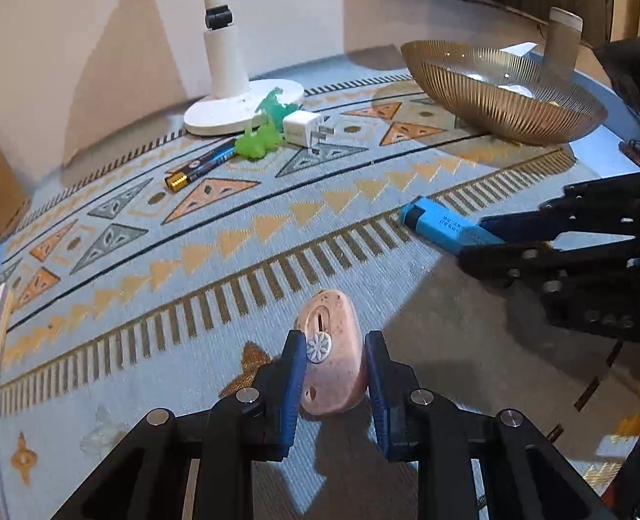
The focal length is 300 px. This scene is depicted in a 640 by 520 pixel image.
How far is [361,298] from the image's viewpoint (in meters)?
0.155

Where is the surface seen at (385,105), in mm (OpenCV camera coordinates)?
(77, -186, 319)

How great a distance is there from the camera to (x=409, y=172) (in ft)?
0.736

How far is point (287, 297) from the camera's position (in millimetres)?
159

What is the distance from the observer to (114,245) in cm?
20.3

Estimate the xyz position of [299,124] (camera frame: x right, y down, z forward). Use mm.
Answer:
(-19, -119, 243)

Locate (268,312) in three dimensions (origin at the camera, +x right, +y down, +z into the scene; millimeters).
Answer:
(-27, 27, 155)

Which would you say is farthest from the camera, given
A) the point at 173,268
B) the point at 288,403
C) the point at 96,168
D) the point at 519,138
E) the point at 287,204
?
the point at 96,168

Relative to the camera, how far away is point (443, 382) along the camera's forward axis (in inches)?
4.78

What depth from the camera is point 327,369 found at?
0.363 ft

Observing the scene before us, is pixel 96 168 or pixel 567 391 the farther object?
pixel 96 168

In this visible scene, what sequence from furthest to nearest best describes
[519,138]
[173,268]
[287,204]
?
[519,138] → [287,204] → [173,268]

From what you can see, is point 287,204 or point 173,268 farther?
point 287,204

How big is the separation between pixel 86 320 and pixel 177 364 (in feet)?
0.299

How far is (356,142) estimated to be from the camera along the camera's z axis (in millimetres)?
261

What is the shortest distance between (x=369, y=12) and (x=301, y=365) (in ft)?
1.782

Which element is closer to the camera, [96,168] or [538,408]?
[538,408]

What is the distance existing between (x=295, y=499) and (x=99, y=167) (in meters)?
0.421

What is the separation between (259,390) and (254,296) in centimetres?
8.5

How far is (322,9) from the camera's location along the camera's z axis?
35.0 cm

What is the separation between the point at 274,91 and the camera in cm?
27.7

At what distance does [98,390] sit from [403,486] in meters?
0.168

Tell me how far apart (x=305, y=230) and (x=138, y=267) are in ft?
0.403
